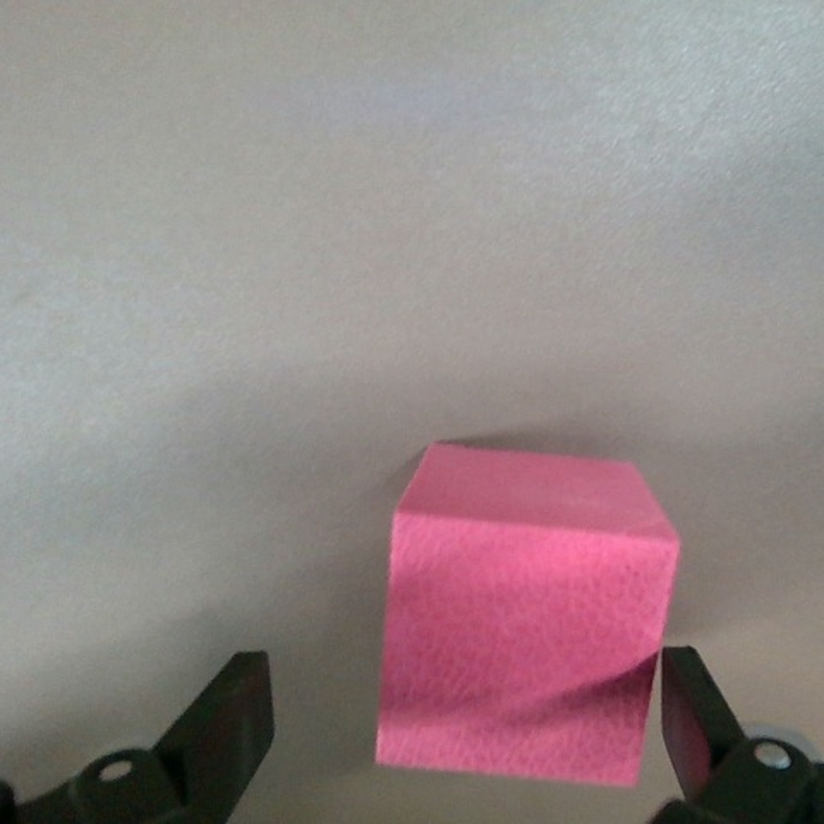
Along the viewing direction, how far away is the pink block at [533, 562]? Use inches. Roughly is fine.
Close to 5in.

